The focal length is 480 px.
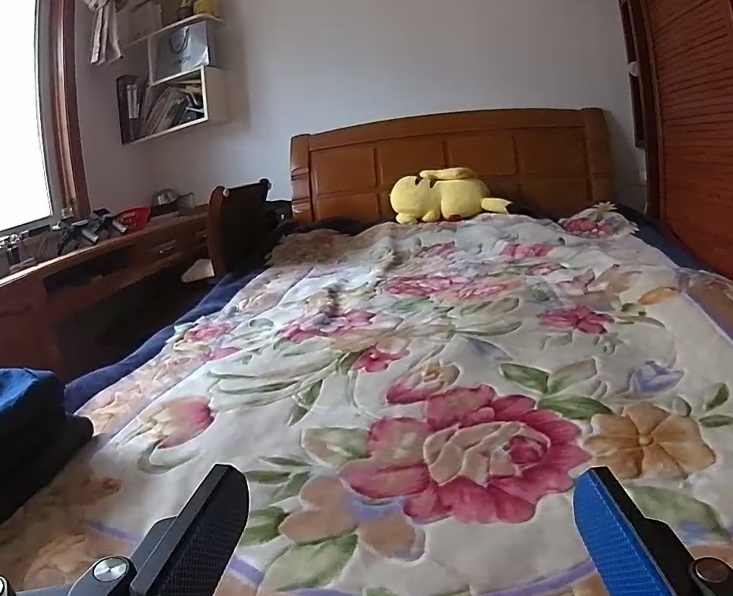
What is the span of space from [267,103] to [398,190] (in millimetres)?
864

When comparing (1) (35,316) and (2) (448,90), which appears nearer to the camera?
(1) (35,316)

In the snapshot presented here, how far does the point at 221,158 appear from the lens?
224.9 cm

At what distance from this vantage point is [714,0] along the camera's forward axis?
890 millimetres

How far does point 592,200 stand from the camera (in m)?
1.804

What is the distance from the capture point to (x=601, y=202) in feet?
5.888

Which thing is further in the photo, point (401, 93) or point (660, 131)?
point (401, 93)

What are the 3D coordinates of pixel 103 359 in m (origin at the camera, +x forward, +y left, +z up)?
(1.482, 0.925, -0.191)

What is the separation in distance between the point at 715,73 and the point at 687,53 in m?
0.210

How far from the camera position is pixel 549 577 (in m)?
0.228

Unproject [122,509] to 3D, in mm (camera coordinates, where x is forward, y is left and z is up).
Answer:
(400, 250, -202)

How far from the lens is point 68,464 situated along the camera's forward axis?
49.1 cm

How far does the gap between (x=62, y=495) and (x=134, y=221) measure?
166.5cm

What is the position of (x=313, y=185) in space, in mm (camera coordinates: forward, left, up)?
(2091, 241, 499)

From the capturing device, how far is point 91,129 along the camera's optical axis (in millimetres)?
1872

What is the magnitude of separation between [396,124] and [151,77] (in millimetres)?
1219

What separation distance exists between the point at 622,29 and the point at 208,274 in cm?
209.2

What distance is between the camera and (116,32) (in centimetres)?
169.7

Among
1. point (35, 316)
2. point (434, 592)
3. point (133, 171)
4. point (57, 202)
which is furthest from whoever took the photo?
point (133, 171)

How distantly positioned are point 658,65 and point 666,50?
9.4cm

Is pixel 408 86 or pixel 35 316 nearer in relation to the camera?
pixel 35 316

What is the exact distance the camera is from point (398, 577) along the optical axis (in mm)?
257

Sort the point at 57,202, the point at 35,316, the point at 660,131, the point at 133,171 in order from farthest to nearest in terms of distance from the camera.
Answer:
the point at 133,171 > the point at 57,202 > the point at 660,131 > the point at 35,316
